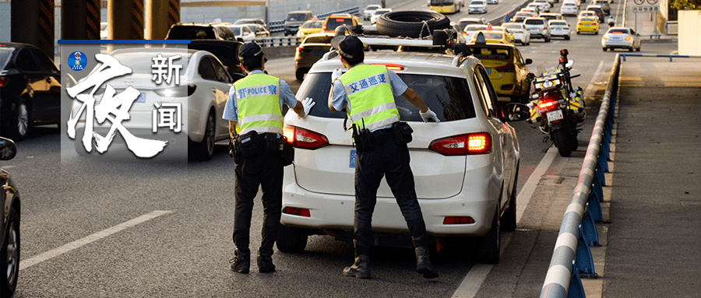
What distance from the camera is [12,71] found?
1400cm

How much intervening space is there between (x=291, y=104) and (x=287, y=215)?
0.82 m

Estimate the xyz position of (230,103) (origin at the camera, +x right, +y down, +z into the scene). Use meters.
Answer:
(-0.85, -0.32, 6.59)

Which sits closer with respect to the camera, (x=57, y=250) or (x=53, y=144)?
(x=57, y=250)

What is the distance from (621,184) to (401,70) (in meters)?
4.95

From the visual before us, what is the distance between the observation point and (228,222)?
8.30 metres

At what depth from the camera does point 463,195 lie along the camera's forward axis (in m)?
6.43

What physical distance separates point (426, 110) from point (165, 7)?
77.6 feet

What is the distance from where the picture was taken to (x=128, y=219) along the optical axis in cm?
836

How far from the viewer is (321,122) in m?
6.62

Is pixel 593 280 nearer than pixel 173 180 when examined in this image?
Yes

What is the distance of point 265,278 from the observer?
640 centimetres

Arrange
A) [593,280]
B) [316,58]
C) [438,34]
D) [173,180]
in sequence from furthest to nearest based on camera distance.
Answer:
[316,58]
[173,180]
[438,34]
[593,280]

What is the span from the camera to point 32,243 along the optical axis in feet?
23.9

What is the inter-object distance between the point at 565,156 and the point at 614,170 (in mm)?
1638

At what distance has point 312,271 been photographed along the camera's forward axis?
6.64 metres

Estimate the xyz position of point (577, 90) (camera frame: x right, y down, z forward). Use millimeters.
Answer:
(3520, -906, 14398)

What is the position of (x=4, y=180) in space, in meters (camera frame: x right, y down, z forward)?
(-2.02, 0.19, 5.43)

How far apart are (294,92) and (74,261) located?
58.2 ft

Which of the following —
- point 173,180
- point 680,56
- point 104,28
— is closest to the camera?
point 173,180

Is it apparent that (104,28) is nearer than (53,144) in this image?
No

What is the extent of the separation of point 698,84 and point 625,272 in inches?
901

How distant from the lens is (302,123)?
21.9 feet
